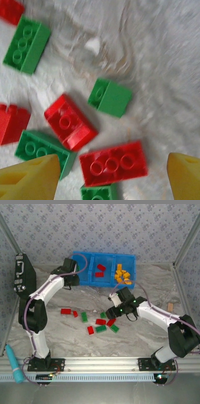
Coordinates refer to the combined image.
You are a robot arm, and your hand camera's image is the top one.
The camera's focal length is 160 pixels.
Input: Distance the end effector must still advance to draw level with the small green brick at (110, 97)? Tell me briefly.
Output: 0.074 m forward.
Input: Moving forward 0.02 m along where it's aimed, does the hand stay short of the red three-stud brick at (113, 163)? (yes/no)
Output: yes
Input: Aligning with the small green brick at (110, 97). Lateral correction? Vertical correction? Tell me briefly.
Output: 0.002 m left and 0.007 m up in the gripper's frame.
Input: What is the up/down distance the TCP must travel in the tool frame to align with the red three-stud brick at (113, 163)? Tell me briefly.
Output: Estimate: 0.053 m down.
